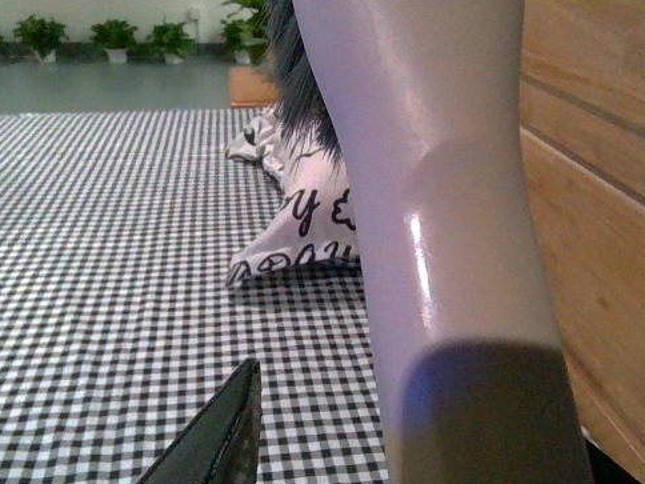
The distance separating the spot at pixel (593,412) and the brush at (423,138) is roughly 62.1 centimeters.
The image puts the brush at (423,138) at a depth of 7.9 centimeters.
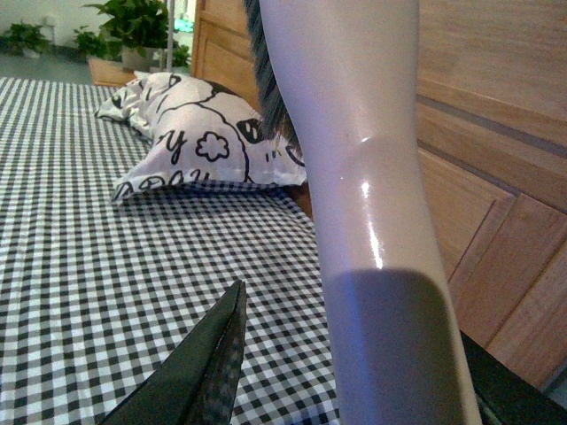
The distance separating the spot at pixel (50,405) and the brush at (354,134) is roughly 40.0 centimeters.
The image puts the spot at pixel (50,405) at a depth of 33.2 centimeters.
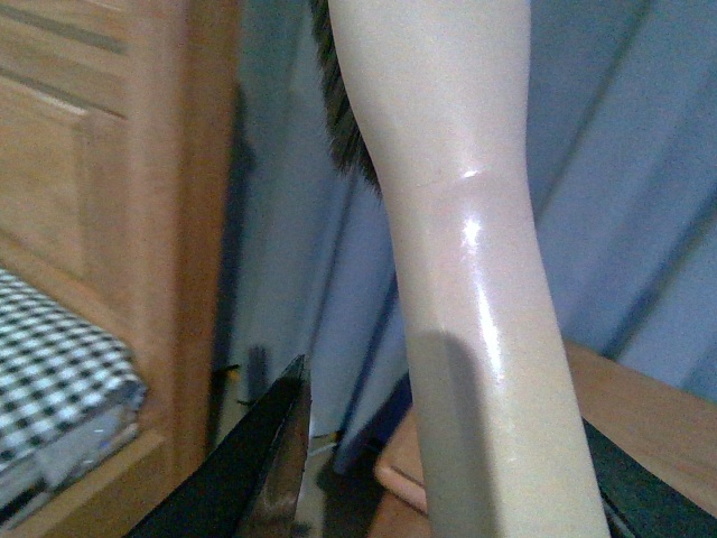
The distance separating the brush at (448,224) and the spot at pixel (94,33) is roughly 41.6 centimeters.
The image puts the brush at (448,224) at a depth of 7.9 centimeters.
